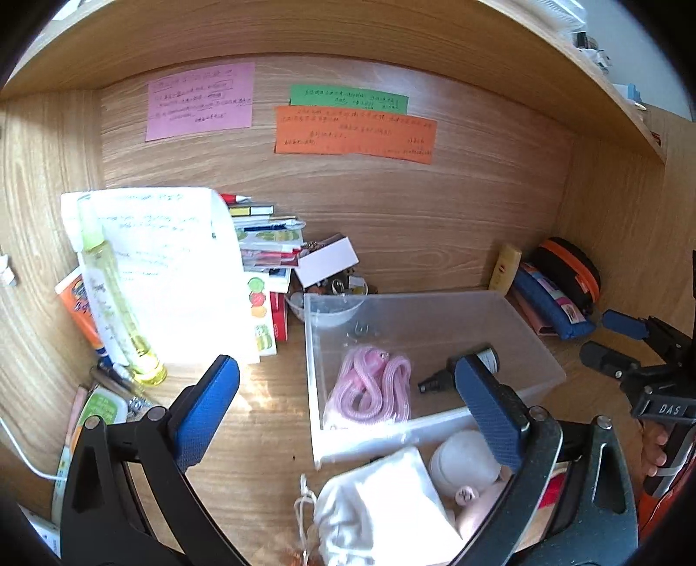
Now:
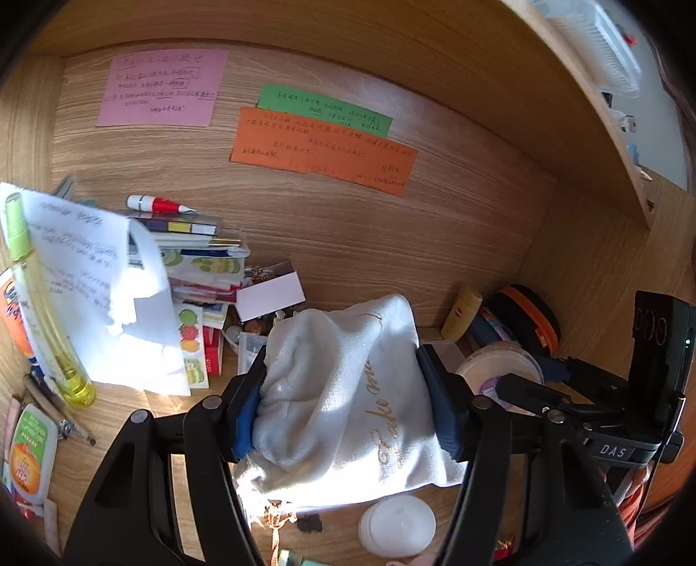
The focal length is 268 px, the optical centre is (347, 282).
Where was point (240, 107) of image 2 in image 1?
[275, 107]
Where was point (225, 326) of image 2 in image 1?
[289, 292]
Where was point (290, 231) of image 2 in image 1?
[337, 207]
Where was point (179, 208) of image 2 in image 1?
[236, 198]
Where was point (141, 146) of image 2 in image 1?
[190, 152]
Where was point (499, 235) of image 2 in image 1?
[527, 191]
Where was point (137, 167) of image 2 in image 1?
[190, 171]
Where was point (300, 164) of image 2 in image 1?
[337, 148]
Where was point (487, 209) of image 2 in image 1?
[512, 167]
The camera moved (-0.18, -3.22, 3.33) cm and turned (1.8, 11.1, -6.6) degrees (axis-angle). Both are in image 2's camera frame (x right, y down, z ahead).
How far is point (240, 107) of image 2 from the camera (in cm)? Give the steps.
In image 1: (275, 107)
Lens distortion: too large to triangulate
Depth by eye ≈ 21.0 cm
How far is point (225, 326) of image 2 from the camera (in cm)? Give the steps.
In image 1: (289, 292)
Lens distortion: too large to triangulate
Depth by eye ≈ 24.2 cm
